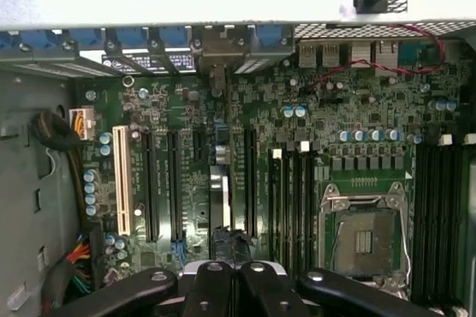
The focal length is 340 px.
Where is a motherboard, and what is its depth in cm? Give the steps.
Position in the image: (291, 154)
Opposite edges: (84, 175), (460, 168)
Size in pixels = √((460 - 84)² + (175 - 168)²) = 376 px
True size ≈ 30.7 cm
Depth = focal length · true size / size in pixels = 340 · 30.7 / 376 = 27.8 cm
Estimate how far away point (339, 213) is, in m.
0.28
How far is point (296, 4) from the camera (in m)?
0.12
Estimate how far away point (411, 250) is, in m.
0.29
